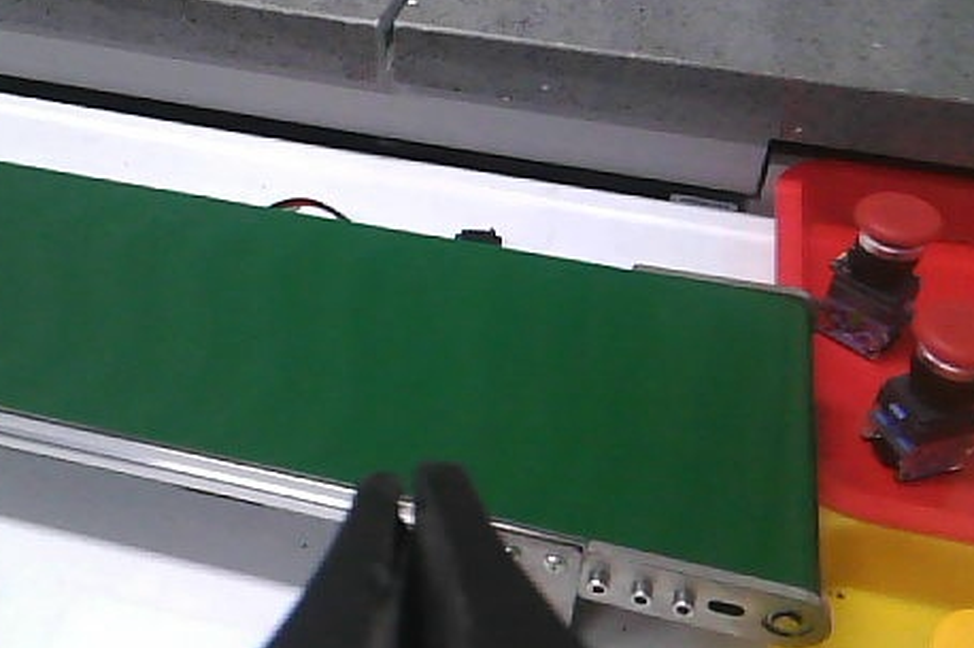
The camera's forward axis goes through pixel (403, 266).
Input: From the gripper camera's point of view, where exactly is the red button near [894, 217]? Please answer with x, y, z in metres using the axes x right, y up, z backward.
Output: (0.224, 0.022, -0.482)
